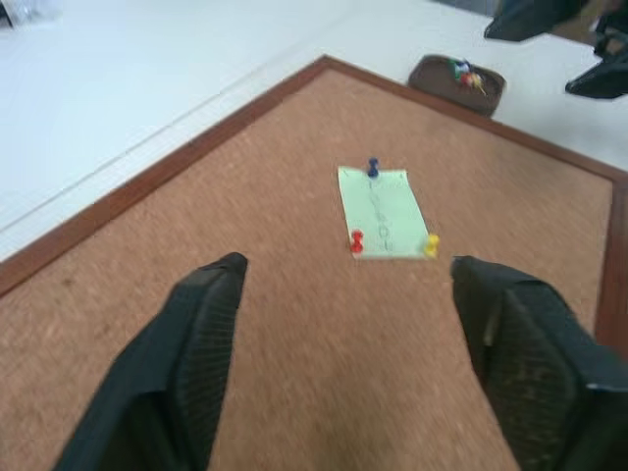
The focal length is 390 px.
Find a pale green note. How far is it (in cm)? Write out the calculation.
Position in the image: (380, 205)
Edge pixels: (344, 212), (420, 212)
Size in the image = 420 - 344 = 76 px
True size ≈ 5.1 cm
Depth = focal length * true size / size in the image = 390 * 5.1 / 76 = 26.2 cm
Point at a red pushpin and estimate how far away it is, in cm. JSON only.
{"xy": [356, 245], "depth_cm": 22.7}
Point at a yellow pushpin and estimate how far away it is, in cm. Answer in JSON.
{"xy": [430, 249], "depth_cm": 23.0}
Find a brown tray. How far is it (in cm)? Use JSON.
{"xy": [433, 78], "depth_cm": 37.9}
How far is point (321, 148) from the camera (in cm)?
29.0
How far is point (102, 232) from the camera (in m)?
0.220
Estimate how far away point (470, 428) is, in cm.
17.0
